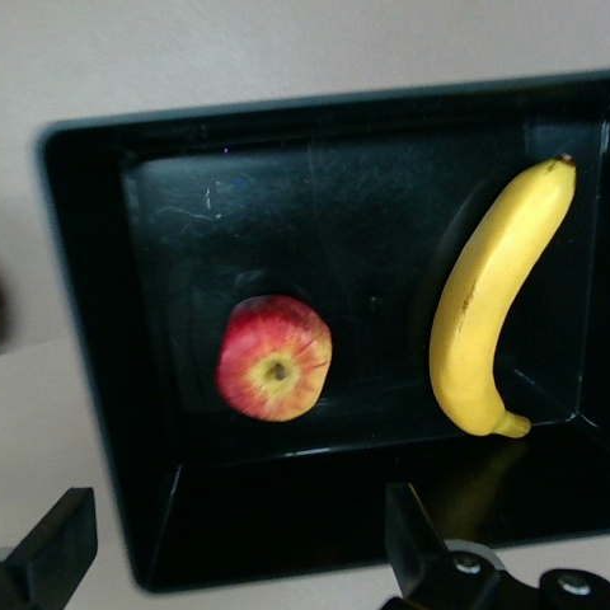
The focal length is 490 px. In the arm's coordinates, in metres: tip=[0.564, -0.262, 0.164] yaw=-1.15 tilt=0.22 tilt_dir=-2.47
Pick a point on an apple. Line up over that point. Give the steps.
Apple: pixel (277, 342)
Spot straight below the gripper: (243, 365)
Gap right in the image: about 0.019 m
Gap up in the image: about 0.012 m
Image right, in the arm's axes = (cos(yaw), sin(yaw)) = (cos(-1.15), sin(-1.15)) = (0.408, -0.913)
Image up, in the arm's axes = (-sin(yaw), cos(yaw)) = (0.913, 0.408)
Move = gap right * image right + gap up * image up = 0.019 * (0.408, -0.913) + 0.012 * (0.913, 0.408) = (0.019, -0.012) m
New position = tip + move = (0.564, -0.262) + (0.019, -0.012) = (0.583, -0.274) m
Length of the move = sqrt(0.019^2 + (-0.012)^2) = 0.022 m
Lined up before moving (within 0.02 m)? 0.022 >= 0.02, so no
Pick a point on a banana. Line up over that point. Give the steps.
Banana: pixel (515, 231)
Spot straight below the gripper: (243, 365)
Gap right in the image: about 0.161 m
Gap up in the image: about 0.064 m
Image right, in the arm's axes = (cos(yaw), sin(yaw)) = (cos(-1.15), sin(-1.15)) = (0.408, -0.913)
Image up, in the arm's axes = (-sin(yaw), cos(yaw)) = (0.913, 0.408)
Move = gap right * image right + gap up * image up = 0.161 * (0.408, -0.913) + 0.064 * (0.913, 0.408) = (0.124, -0.121) m
New position = tip + move = (0.564, -0.262) + (0.124, -0.121) = (0.688, -0.383) m
Length of the move = sqrt(0.124^2 + (-0.121)^2) = 0.173 m
Lined up before moving (within 0.02 m)? 0.173 >= 0.02, so no
